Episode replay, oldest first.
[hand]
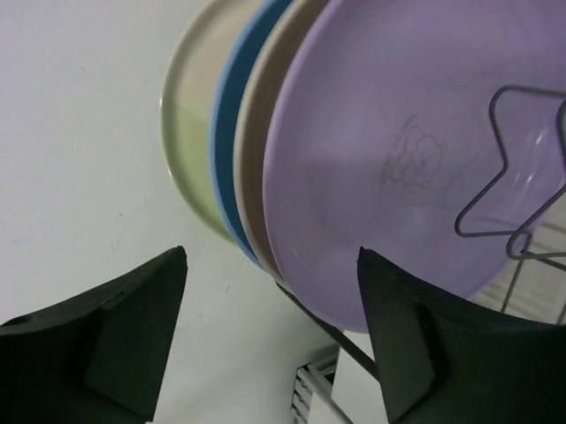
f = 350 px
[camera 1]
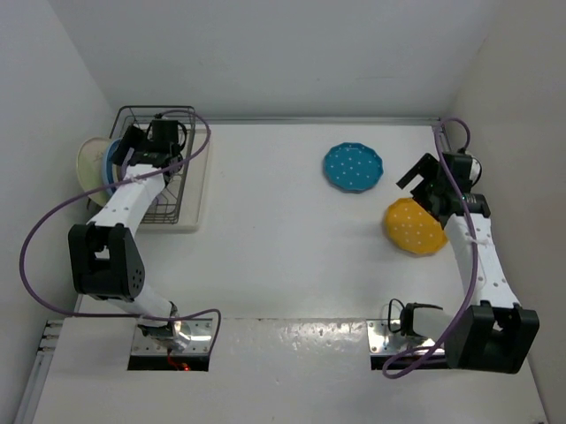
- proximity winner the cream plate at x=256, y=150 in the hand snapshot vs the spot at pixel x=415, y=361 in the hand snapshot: spot at pixel x=415, y=361 in the hand snapshot
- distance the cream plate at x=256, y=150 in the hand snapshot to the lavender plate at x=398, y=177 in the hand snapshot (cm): 8.0
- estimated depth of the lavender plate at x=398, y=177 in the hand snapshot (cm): 18.0
